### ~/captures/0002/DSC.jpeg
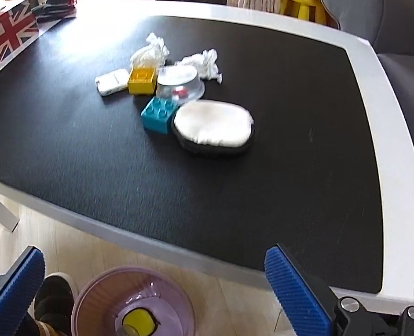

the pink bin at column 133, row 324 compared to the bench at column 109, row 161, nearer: the bench
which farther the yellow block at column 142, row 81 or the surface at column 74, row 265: the surface at column 74, row 265
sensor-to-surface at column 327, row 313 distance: 7 centimeters
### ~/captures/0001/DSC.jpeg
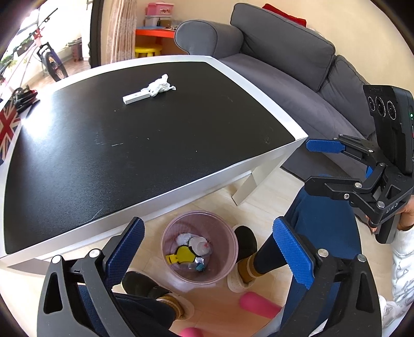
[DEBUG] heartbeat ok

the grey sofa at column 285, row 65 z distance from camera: 83 centimeters
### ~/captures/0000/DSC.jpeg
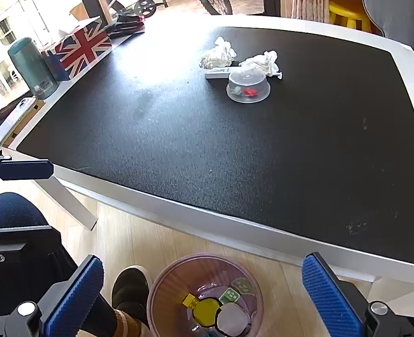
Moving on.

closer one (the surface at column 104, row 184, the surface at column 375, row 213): the surface at column 375, row 213
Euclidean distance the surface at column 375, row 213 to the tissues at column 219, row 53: 30 centimeters
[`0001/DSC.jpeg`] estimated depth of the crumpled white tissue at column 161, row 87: 29 centimeters
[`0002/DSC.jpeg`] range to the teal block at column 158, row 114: 28 centimeters
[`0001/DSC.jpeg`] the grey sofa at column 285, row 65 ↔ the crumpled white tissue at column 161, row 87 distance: 102 centimeters
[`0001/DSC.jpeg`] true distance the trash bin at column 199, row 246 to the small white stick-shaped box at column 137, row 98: 52 centimeters
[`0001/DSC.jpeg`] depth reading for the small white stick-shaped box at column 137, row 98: 27 centimeters
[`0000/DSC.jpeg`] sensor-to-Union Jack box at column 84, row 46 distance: 50 centimeters
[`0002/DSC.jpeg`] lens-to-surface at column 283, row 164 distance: 28 centimeters
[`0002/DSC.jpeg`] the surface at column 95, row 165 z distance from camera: 26 centimeters
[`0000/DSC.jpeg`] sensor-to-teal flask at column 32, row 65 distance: 42 centimeters
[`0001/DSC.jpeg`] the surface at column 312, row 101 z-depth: 65 centimeters
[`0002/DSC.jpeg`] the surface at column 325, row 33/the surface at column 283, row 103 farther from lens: the surface at column 325, row 33
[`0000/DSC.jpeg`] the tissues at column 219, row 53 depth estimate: 35 centimeters
